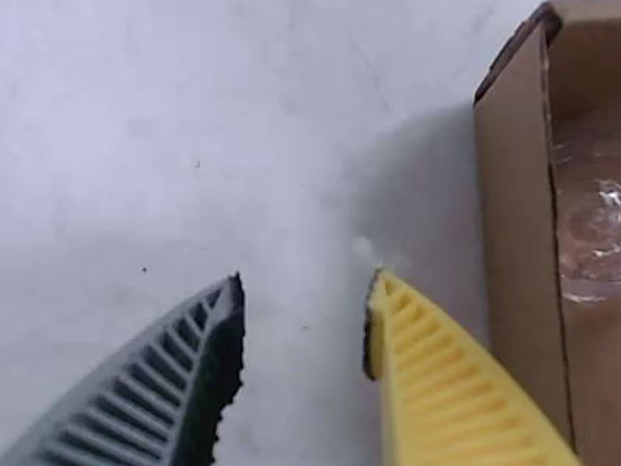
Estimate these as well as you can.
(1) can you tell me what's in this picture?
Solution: two gripper fingers point over a pale, slightly marked surface, with an open cardboard box holding something clear and shiny on the right.
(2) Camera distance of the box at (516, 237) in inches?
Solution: ~5.2 in
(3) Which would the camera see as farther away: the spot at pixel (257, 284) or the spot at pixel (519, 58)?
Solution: the spot at pixel (257, 284)
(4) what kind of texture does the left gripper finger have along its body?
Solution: it has a row of ridges with dark slots between them.
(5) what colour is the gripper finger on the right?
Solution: the right finger is yellow.
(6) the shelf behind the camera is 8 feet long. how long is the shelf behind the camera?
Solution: the shelf is 8 feet long.
